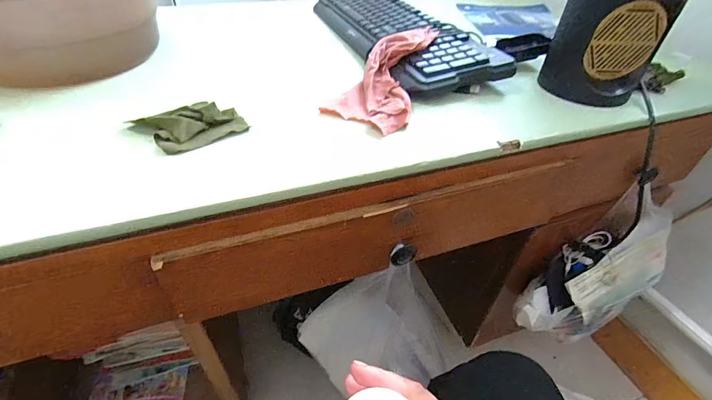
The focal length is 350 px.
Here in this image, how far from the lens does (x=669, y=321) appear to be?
773 millimetres

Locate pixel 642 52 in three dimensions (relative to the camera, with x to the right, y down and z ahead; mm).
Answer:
(351, -181, 434)

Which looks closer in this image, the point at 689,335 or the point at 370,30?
the point at 370,30

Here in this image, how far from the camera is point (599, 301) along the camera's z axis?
0.595m

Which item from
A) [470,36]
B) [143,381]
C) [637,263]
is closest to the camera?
[470,36]

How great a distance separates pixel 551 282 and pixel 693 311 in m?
0.508

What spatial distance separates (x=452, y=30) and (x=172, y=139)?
425 millimetres

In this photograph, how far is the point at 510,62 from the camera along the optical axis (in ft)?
1.508

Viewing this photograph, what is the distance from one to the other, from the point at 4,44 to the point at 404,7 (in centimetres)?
56.8

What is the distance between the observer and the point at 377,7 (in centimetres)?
64.7

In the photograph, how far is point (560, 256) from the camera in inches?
25.13

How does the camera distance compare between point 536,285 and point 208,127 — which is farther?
point 536,285

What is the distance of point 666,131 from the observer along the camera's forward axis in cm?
61.6

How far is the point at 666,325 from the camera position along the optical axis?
788 mm

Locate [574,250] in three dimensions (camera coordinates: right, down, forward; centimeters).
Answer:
(39.2, 9.1, 63.4)

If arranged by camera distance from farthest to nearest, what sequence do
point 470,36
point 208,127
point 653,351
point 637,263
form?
point 653,351, point 637,263, point 470,36, point 208,127

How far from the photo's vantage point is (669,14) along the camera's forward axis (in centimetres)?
40.4

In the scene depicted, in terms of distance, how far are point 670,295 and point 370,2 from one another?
1001mm

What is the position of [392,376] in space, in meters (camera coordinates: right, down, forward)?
(0.028, 0.133, 0.268)

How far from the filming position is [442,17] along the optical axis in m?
0.752

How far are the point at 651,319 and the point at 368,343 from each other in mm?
674

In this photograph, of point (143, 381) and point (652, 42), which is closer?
point (652, 42)
